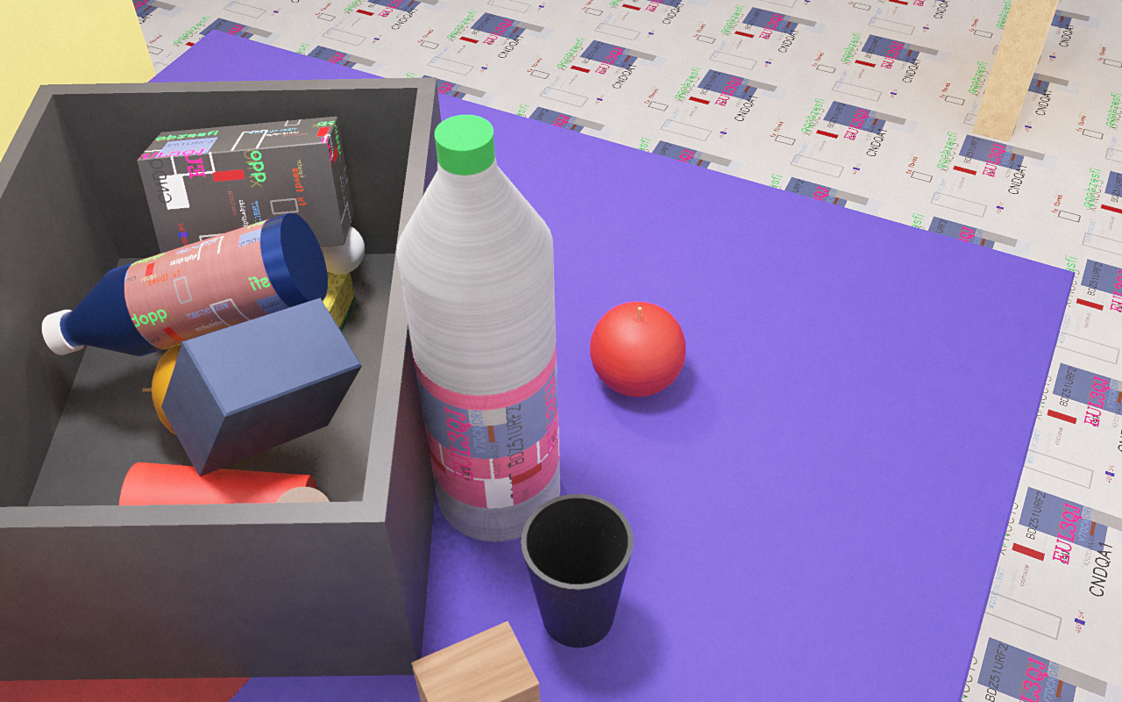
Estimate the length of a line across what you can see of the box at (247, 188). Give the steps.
Actual size ~ 14.2 cm
Edges: (147, 198), (347, 180)
Size in pixels = sqrt((347 - 147)**2 + (198 - 180)**2) = 201 px
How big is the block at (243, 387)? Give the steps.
Actual size ~ 12.8 cm
Edges: (167, 418), (349, 346)
Size in pixels = sqrt((349 - 167)**2 + (418 - 346)**2) = 196 px
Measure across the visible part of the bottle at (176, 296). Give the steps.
Actual size ~ 20.6 cm
Edges: (43, 338), (321, 251)
Size in pixels = sqrt((321 - 43)**2 + (338 - 251)**2) = 291 px
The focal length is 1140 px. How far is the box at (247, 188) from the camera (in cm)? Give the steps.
Distance from the camera = focal length * actual size / size in pixels = 1140 * 14.2 / 201 = 80.5 cm
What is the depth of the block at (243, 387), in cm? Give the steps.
Distance from the camera = focal length * actual size / size in pixels = 1140 * 12.8 / 196 = 74.4 cm
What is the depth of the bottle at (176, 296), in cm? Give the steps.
Distance from the camera = focal length * actual size / size in pixels = 1140 * 20.6 / 291 = 80.7 cm
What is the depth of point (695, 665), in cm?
71.9
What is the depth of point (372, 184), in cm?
92.1
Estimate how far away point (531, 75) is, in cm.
271.1
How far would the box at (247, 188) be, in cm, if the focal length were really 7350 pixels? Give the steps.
Distance from the camera = focal length * actual size / size in pixels = 7350 * 14.2 / 201 = 519.3 cm
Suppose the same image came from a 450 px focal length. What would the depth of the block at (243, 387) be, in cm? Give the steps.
Distance from the camera = focal length * actual size / size in pixels = 450 * 12.8 / 196 = 29.4 cm
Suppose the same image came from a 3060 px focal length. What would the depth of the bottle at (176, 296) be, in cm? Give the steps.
Distance from the camera = focal length * actual size / size in pixels = 3060 * 20.6 / 291 = 216.6 cm
